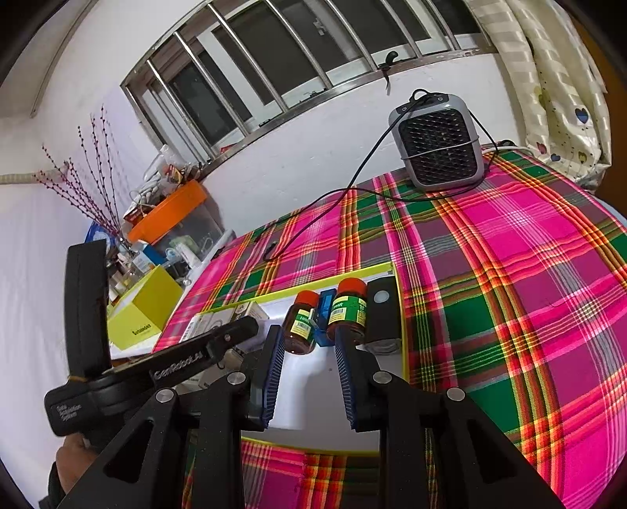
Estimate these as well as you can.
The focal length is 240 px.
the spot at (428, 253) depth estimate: 9.2 in
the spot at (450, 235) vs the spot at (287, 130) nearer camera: the spot at (450, 235)
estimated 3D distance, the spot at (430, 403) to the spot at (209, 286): 19.6 in
